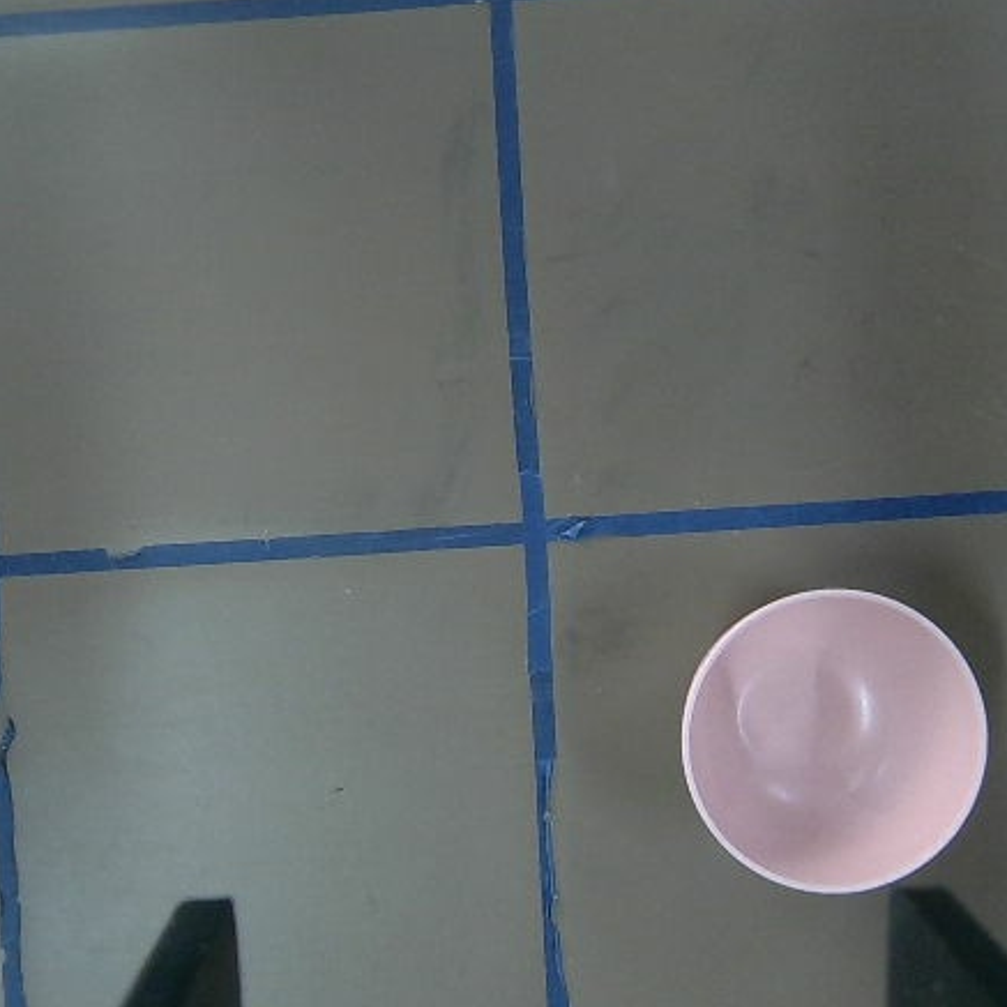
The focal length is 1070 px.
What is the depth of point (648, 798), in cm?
47.2
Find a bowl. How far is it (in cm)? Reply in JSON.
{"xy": [833, 720], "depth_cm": 46.4}
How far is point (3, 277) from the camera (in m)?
0.466
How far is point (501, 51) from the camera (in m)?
0.461
